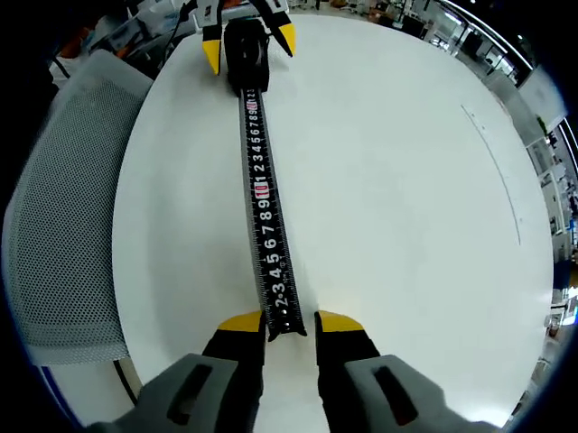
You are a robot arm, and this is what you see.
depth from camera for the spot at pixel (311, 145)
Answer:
It's 16.4 cm away.
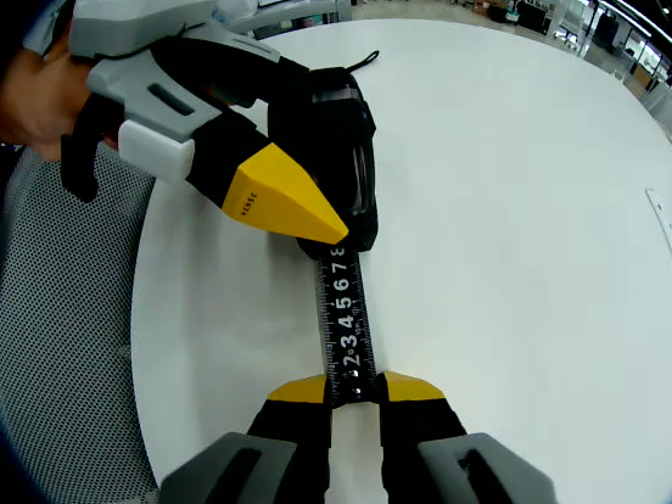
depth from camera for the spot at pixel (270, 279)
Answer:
It's 15.2 cm away.
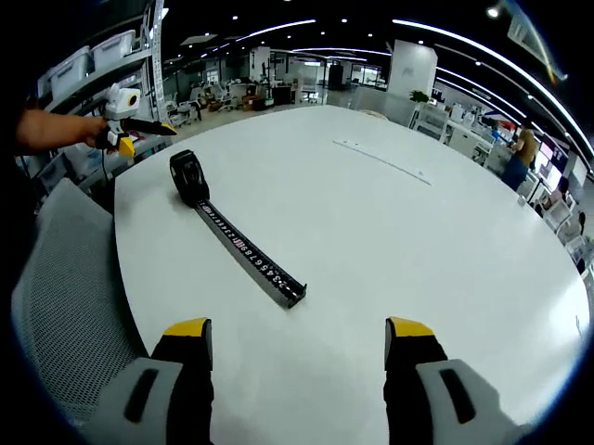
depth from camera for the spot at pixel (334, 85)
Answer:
It's 474.7 cm away.
